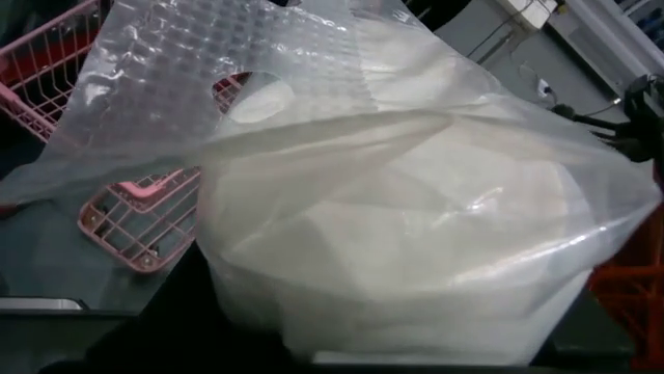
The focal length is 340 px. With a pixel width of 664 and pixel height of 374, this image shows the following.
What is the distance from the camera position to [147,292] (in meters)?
1.032

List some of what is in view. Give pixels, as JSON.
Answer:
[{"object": "cart", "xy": [145, 224]}]

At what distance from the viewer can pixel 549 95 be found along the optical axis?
234.9 centimetres
